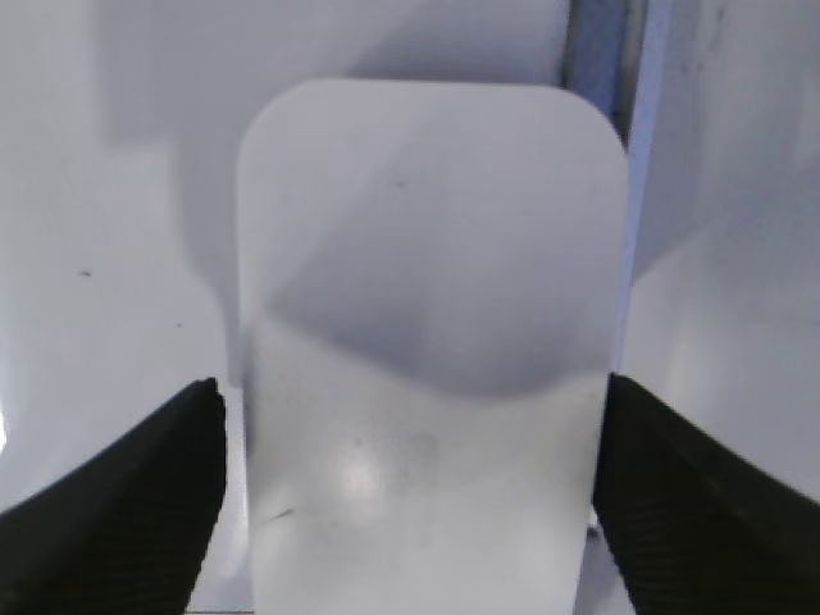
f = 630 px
Versus the frame strip, is the white eraser further right or further left in the image? -> left
From the white eraser, is the frame strip down or up in the frame? -> up
